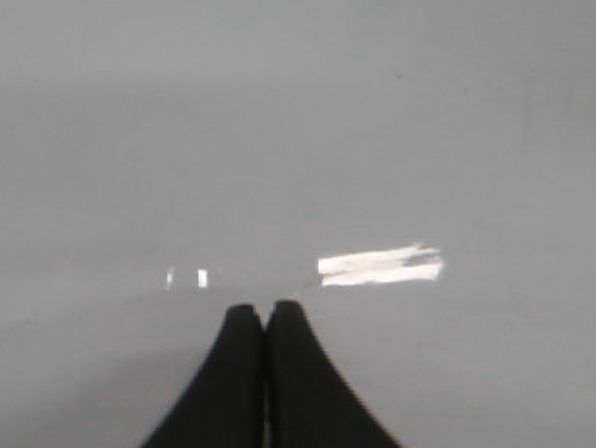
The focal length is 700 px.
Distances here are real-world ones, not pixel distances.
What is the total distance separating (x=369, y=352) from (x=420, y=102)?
55 mm

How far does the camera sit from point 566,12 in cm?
15.3

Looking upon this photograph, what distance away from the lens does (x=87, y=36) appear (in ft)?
0.489

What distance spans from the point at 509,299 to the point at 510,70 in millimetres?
49

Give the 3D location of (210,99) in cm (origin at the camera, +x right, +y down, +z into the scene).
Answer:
(-1.9, -2.7, 15.1)

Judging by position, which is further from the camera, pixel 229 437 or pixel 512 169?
pixel 512 169

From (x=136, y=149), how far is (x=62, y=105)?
1.9cm

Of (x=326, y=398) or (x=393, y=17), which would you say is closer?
(x=326, y=398)

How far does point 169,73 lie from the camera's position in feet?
0.492

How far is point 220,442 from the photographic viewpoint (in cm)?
7.6

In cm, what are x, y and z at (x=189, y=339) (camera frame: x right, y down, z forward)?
(-2.3, 2.5, 15.2)

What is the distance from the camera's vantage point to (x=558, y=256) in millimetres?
155

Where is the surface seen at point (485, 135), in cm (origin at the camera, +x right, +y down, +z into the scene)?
(4.1, -1.9, 15.3)

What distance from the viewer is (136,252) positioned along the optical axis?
0.151 metres

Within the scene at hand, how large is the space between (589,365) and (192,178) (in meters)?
0.093

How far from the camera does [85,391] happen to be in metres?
0.151

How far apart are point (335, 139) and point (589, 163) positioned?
0.055 m

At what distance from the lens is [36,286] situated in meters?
0.150

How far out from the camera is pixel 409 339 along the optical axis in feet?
0.504

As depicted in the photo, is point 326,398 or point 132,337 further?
point 132,337
